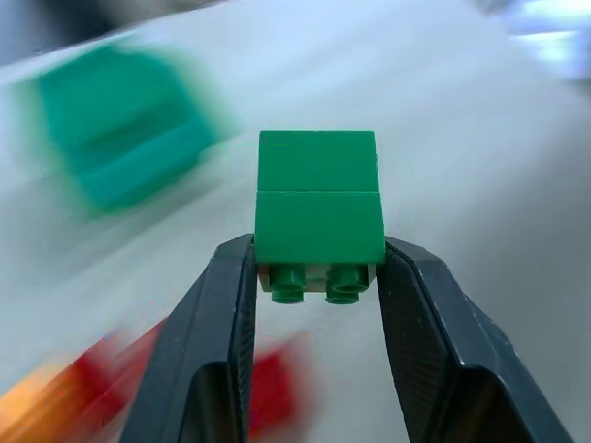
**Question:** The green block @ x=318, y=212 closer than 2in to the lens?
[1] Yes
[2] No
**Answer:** [2]

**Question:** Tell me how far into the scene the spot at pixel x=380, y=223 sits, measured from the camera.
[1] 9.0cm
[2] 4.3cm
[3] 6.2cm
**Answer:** [1]

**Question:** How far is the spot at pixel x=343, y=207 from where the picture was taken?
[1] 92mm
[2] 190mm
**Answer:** [1]

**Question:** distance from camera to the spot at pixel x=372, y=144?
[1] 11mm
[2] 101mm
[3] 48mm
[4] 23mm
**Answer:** [2]

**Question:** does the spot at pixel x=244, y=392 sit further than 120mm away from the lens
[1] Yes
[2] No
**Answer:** [2]

